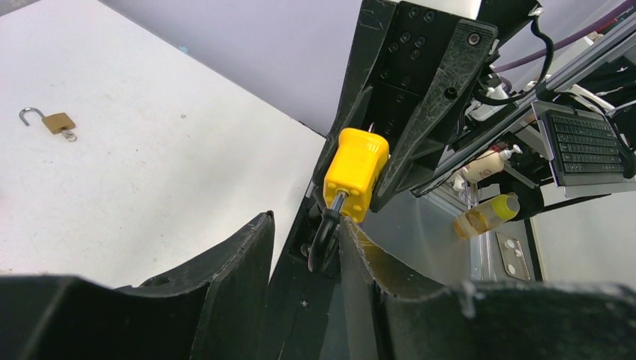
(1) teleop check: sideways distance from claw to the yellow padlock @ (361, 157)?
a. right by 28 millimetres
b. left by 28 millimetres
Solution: a
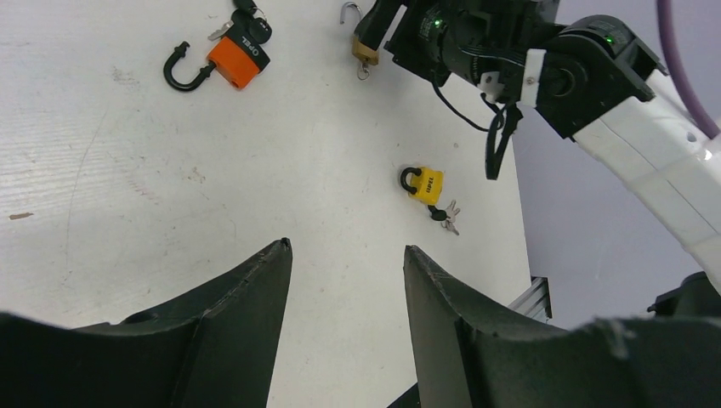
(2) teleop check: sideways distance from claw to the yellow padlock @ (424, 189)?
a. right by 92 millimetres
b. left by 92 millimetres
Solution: a
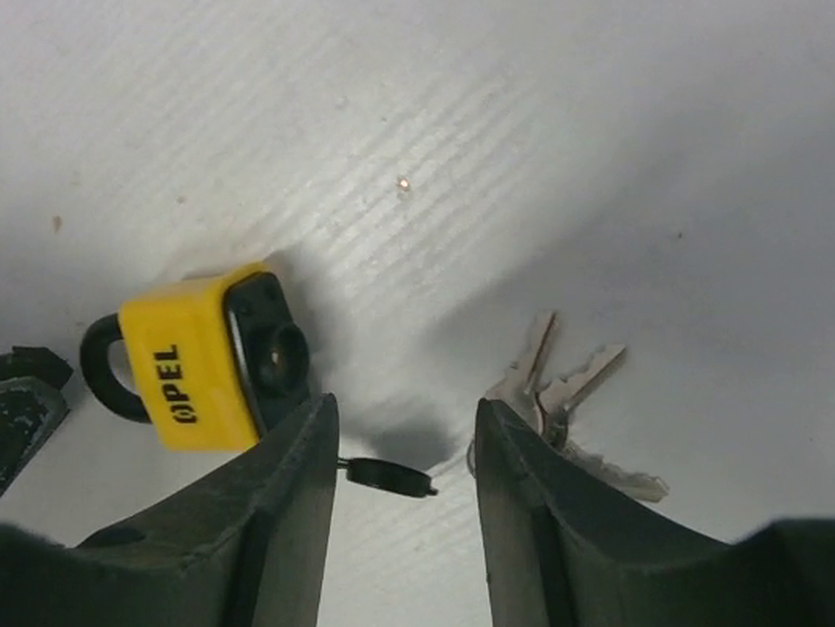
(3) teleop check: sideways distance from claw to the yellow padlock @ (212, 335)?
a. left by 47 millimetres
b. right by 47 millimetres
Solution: a
